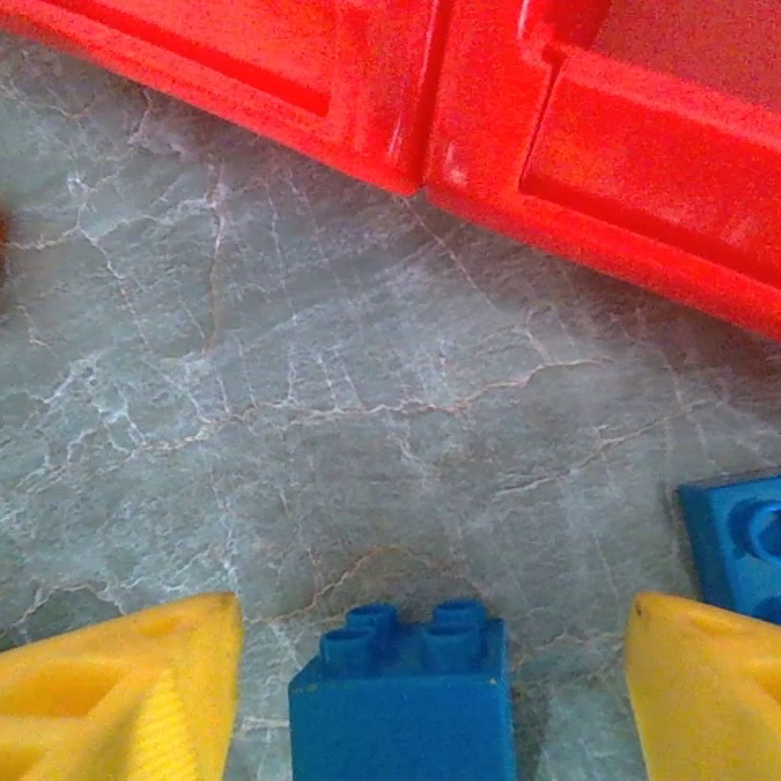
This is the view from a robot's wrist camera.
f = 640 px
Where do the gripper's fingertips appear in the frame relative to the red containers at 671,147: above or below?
below
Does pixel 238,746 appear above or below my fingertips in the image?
below
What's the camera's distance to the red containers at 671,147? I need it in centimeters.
8.3
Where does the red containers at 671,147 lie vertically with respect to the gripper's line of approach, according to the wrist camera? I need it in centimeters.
up by 6.4
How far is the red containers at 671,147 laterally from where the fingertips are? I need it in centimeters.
right by 3.1
